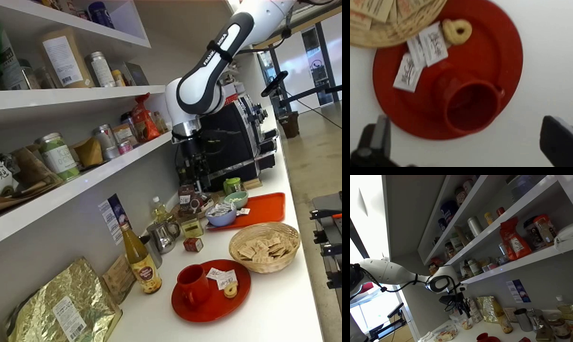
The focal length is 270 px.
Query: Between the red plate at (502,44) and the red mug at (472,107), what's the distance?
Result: Close to 12.0 cm.
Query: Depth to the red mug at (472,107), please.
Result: It's roughly 48.0 cm from the lens.
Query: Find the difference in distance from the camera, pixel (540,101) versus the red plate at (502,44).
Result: 8.4 cm behind.
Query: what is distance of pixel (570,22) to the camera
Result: That's 53.9 cm.
